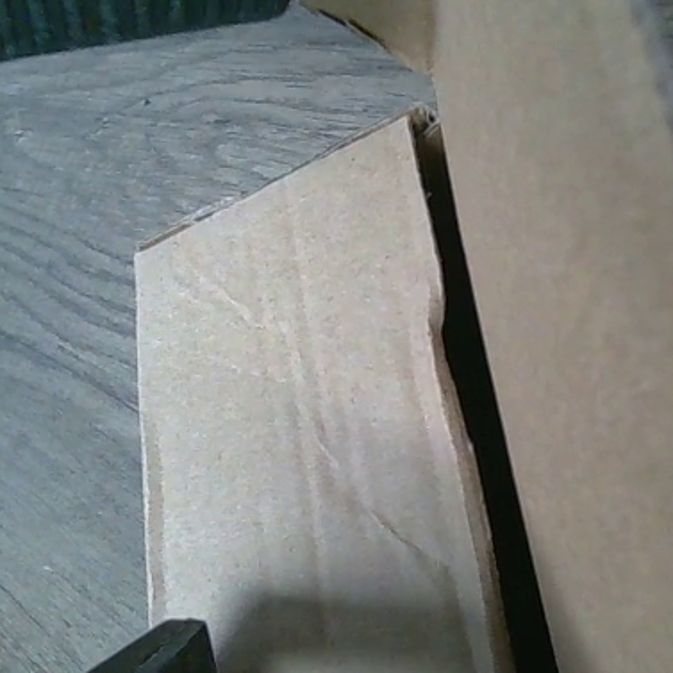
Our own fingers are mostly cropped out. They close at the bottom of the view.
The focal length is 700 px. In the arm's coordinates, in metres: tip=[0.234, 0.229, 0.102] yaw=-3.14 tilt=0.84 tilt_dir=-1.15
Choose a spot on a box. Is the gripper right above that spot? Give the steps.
Box: at (348, 525)
Where the gripper would land: (442, 662)
Error right in the image ≈ -0.009 m
Error up in the image ≈ 0.017 m
Image right, in the arm's axes = (cos(yaw), sin(yaw)) = (cos(-3.14), sin(-3.14)) = (-1.000, -0.002)
Image up, in the arm's axes = (-sin(yaw), cos(yaw)) = (0.002, -1.000)
Move = error right × image right + error up × image up = -0.009 × (-1.000, -0.002) + 0.017 × (0.002, -1.000) = (0.009, -0.017) m
New position = tip + move = (0.234, 0.229) + (0.009, -0.017) = (0.243, 0.212) m
Length of the move = √(0.009² + (-0.017)²) = 0.019 m
Lined up (within 0.02 m)? 0.019 < 0.02, so yes
